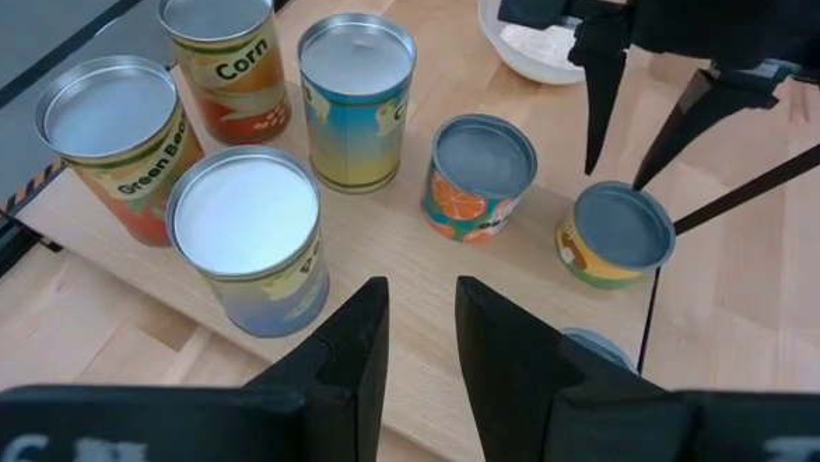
(1) If this photo were mirrored top-to-bottom, would the teal-labelled can @ (483, 165) appear on the left or right of the white-topped can @ (244, 203)?
Solution: Right
(2) Would light from a torch held at the carrot-label can @ (615, 235) have to travel left or right across the picture to reach the white-topped can @ (244, 203)?
Solution: Left
(3) Hauling the carrot-label can @ (615, 235) over to the teal-labelled can @ (483, 165), which side of the carrot-label can @ (615, 235) is the leading side, left or right?
Solution: Left
(4) If this photo were flipped upside down, would the teal-labelled can @ (483, 165) appear below the carrot-label can @ (615, 235)?
Solution: Yes
